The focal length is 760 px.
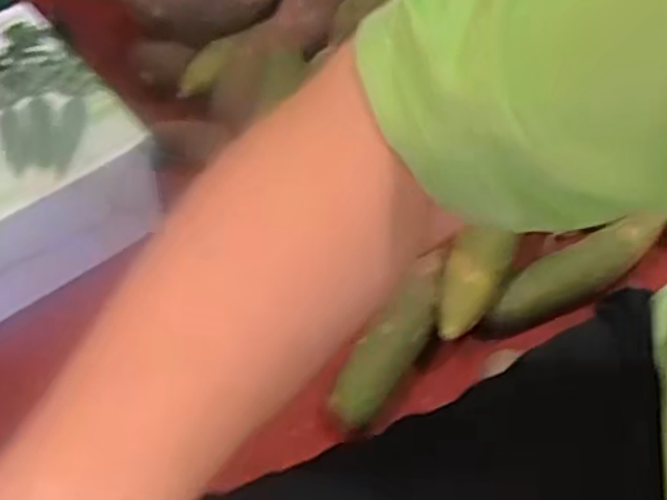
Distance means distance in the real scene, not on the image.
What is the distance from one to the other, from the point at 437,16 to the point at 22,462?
0.535ft

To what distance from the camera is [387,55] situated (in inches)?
8.91

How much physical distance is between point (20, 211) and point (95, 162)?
8.7cm

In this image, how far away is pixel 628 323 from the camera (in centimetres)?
42.4

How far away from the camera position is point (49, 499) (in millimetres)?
178

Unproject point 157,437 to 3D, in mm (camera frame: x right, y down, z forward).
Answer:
(-45, 49, 193)

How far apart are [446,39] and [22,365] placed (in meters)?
0.695

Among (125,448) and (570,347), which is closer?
(125,448)

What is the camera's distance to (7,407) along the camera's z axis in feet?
2.529

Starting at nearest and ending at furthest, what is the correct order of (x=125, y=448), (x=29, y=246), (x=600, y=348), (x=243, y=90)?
(x=125, y=448) → (x=600, y=348) → (x=29, y=246) → (x=243, y=90)

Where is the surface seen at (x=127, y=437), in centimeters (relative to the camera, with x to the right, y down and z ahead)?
(-5.2, 4.8, 19.0)

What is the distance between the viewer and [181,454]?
19.4 cm

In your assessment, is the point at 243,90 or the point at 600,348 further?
the point at 243,90

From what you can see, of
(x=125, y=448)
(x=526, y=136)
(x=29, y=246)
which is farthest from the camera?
(x=29, y=246)

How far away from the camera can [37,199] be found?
0.738 metres

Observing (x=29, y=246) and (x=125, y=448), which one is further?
(x=29, y=246)

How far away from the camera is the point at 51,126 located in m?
0.794

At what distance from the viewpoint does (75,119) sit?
2.620ft

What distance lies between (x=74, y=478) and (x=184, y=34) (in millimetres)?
848

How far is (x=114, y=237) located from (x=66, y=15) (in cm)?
35.6

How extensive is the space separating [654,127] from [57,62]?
767mm

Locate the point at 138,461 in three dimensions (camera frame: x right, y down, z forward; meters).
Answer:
(-0.049, 0.054, 0.189)

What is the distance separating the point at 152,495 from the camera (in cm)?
18.7
